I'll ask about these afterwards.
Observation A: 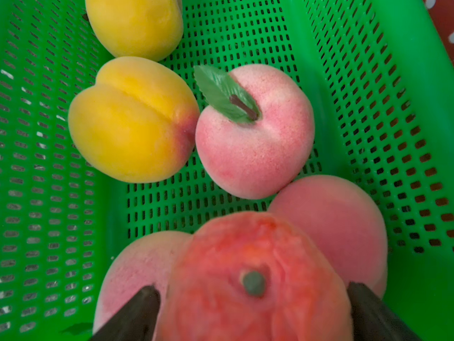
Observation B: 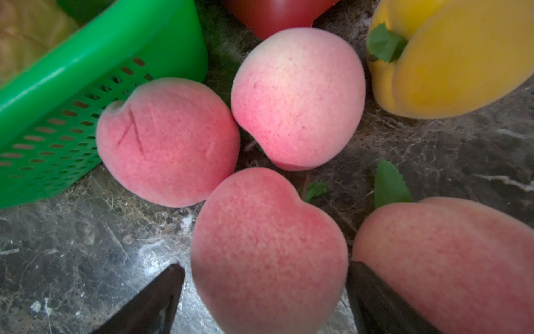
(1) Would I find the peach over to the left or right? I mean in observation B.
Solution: left
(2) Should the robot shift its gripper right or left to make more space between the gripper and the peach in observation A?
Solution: left
